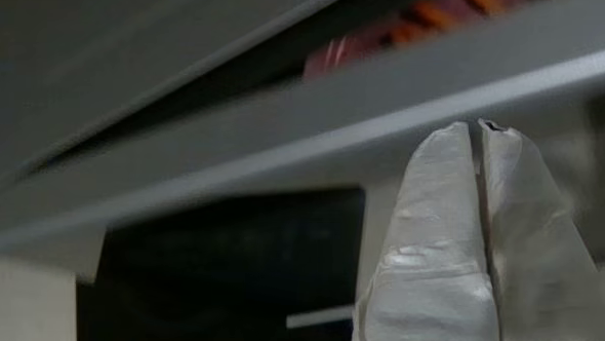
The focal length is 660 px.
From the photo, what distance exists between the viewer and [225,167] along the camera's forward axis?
249mm

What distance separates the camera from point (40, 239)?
0.31 metres

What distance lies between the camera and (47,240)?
1.032 ft

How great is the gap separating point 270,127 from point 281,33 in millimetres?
38

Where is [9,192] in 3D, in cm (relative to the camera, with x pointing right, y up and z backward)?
(-13.1, -1.0, -32.6)

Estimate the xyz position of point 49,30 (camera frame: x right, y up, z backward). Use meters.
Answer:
(-0.124, 0.070, -0.356)

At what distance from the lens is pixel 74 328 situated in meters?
0.73

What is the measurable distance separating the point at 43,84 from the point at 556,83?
252 millimetres

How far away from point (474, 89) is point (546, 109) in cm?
2.2

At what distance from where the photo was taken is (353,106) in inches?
8.57

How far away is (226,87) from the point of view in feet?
0.87

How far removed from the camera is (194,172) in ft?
0.84

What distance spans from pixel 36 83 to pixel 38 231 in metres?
0.08

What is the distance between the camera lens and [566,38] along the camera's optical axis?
177mm

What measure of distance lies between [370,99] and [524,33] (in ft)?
0.18

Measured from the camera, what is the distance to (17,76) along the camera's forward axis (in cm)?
35.9

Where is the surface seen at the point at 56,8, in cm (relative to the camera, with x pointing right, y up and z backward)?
(-12.2, 8.2, -35.9)
